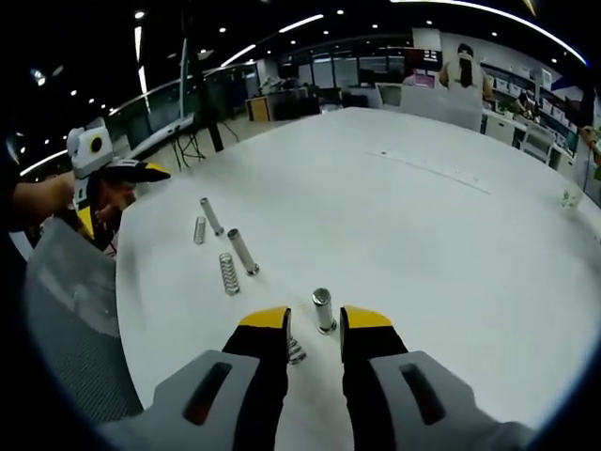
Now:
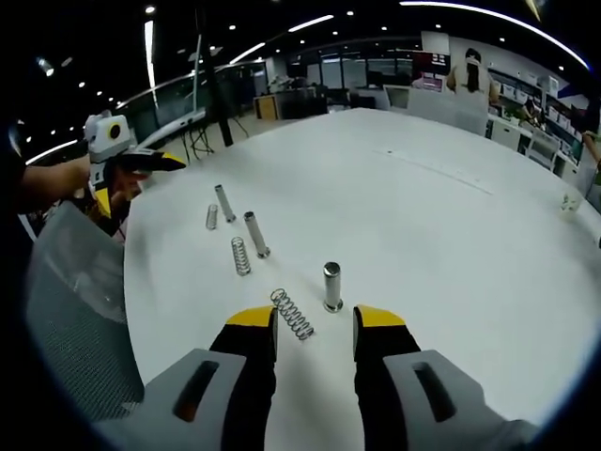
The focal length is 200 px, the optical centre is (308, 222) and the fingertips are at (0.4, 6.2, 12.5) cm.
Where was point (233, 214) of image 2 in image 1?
[221, 227]
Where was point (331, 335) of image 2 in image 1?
[325, 358]
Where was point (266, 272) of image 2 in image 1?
[255, 290]
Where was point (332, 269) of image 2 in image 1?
[322, 296]
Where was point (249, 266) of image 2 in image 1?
[238, 284]
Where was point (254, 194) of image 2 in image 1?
[244, 203]
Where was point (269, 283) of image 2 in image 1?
[259, 302]
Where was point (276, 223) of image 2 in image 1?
[265, 235]
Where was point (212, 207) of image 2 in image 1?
[200, 219]
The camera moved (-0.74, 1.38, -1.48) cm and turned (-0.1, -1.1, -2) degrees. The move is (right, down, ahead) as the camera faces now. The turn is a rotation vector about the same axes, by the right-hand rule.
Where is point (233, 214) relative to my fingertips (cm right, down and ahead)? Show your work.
Match in image 1: (221, 227)
Lens distortion: small
With the camera's turn undone = (221, 227) rotated by (0.1, 1.1, 2) degrees = (225, 224)
Shift in y = 224 − 214 = 10 px
Pixels from centre = 224 − 222 = 2 px
Depth = (focal length × move down − pixels from centre × move ahead) ÷ shift = (200 × 1.38 − 2 × (-1.48)) ÷ 10 = (276 − (-2.96)) ÷ 10 = 278.96 ÷ 10 = 27.9 cm
Right of the camera ≈ -11.1 cm
Down from the camera ≈ -1.2 cm
From the fingertips = (right, down, depth) − fingertips = (-11.1, -1.2, 27.9) − (0.4, 6.2, 12.5) = (-11.5, -7.4, 15.4) cm
If I closed now, would that point be between the fingertips? no
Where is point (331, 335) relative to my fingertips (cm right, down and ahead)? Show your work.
Match in image 1: (325, 358)
Lens distortion: too large to triangulate
Estimated depth ≈ 14.4 cm
Right of the camera ≈ 1.9 cm
Down from the camera ≈ 9.3 cm
From the fingertips = (right, down, depth) − fingertips = (1.9, 9.3, 14.4) − (0.4, 6.2, 12.5) = (1.5, 3.1, 1.9) cm
If I closed now, would that point be between the fingertips? no
